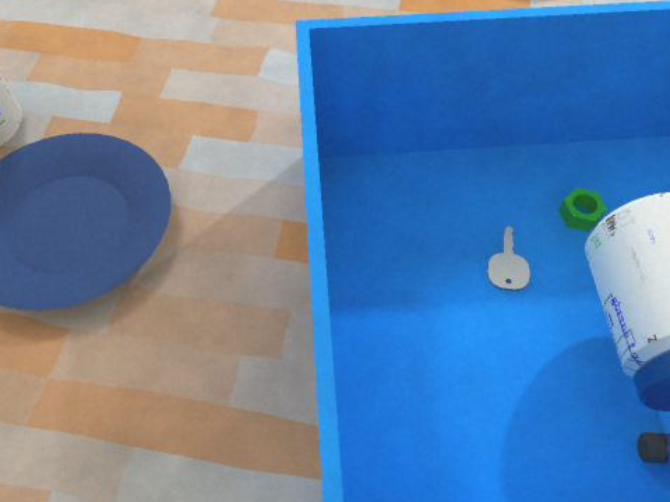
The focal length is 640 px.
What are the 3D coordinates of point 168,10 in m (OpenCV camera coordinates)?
(-0.149, -0.214, 0.584)

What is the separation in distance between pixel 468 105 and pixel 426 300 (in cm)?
14.1

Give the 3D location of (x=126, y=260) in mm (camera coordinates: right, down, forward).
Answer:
(-139, 6, 430)

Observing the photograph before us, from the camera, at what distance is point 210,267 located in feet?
1.444

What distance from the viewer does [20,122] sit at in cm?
50.5

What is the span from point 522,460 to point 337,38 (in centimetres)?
27.4

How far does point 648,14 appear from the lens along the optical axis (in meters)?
0.394

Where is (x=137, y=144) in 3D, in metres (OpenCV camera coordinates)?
(-0.152, -0.082, 0.500)

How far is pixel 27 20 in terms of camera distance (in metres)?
0.579

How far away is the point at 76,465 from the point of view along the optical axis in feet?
1.214

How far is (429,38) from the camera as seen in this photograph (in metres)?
0.399

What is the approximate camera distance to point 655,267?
32.1 centimetres

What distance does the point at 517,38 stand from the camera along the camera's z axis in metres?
0.403

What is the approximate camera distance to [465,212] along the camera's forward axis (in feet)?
1.499
